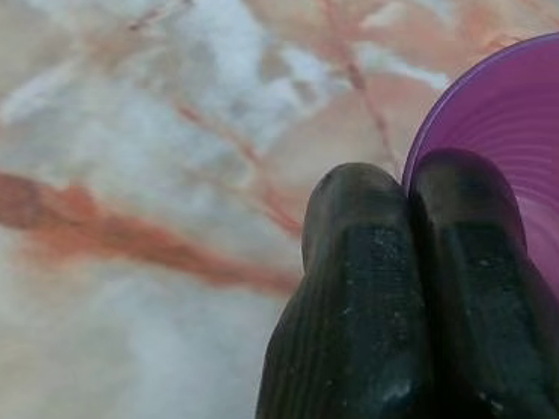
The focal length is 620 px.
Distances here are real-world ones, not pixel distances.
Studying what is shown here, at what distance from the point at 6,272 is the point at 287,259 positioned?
0.08 metres

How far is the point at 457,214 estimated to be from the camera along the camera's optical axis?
7.5 cm

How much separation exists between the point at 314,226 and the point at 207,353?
0.09 m

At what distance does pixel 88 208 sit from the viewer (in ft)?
0.62

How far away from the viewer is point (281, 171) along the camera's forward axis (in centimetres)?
19.7

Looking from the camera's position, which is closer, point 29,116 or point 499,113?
point 499,113

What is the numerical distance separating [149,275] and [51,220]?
0.111 feet

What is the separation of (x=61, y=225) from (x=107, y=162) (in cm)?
2.4

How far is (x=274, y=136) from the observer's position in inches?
8.01

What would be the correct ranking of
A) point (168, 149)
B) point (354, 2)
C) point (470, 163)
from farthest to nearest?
point (354, 2) → point (168, 149) → point (470, 163)

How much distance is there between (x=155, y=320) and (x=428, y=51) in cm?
13.5

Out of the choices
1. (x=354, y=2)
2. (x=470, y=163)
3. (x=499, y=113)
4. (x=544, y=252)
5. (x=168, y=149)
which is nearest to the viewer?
(x=470, y=163)

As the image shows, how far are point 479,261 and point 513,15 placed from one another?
0.20 meters

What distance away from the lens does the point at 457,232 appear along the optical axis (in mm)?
71

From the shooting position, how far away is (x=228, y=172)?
19.6 cm

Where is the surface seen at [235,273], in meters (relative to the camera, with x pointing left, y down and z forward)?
(0.012, 0.018, 0.180)

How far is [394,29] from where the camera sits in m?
0.23

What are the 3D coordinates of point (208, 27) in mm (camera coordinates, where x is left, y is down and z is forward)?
(26, -67, 226)

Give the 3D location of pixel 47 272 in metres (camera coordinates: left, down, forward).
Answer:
(0.063, 0.017, 0.180)

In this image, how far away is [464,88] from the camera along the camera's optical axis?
0.363 ft

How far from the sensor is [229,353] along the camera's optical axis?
0.17 metres

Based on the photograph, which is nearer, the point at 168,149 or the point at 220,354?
the point at 220,354

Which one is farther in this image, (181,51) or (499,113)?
(181,51)
